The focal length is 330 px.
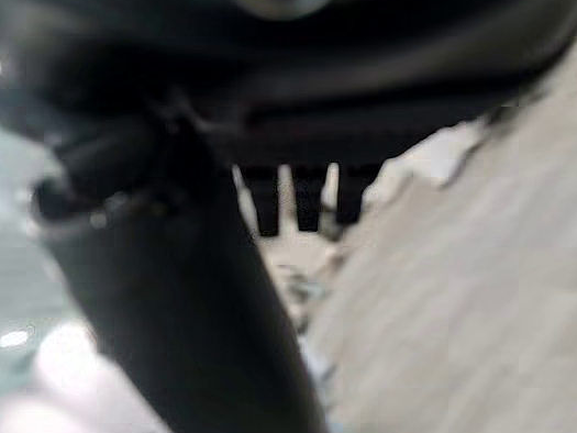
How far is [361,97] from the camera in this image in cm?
6.3

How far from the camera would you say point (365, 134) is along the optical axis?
0.231ft

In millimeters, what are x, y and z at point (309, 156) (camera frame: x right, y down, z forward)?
(5, -13, 76)

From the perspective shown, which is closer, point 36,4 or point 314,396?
point 36,4

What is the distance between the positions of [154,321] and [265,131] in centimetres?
5.2

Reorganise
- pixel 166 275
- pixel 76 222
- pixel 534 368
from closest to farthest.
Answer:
1. pixel 76 222
2. pixel 166 275
3. pixel 534 368

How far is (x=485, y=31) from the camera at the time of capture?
0.06m

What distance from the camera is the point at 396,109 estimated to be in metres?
0.07

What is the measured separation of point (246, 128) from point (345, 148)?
0.02 m

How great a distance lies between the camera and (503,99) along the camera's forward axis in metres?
0.06

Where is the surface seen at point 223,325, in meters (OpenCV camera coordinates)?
(-0.018, 0.031, 0.091)

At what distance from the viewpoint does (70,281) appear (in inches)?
2.62

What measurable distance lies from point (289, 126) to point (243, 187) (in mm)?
41

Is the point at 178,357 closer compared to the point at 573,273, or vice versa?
the point at 178,357

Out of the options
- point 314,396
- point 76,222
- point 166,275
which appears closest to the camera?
point 76,222

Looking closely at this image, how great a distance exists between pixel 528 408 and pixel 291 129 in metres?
1.33

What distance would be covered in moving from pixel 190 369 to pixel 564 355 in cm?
130.2

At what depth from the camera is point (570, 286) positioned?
1.08 meters

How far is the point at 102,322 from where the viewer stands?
0.08 metres

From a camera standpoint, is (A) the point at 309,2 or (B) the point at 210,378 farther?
(B) the point at 210,378

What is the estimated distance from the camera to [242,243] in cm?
9.1

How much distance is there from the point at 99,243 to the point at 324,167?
66mm

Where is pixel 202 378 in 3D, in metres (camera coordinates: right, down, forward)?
(-0.024, 0.045, 0.090)
